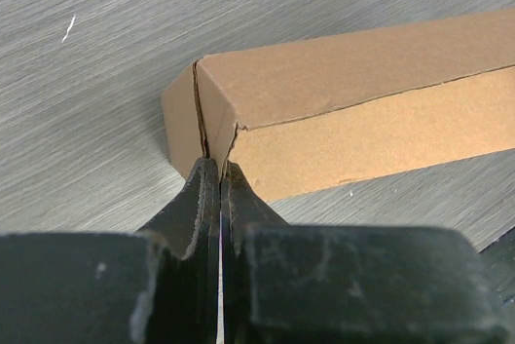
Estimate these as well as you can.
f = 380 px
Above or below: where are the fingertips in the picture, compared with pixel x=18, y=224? above
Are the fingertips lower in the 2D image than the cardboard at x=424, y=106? yes
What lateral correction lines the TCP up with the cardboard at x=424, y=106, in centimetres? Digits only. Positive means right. +9.0
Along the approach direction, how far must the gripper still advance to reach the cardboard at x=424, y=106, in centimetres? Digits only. 2.9
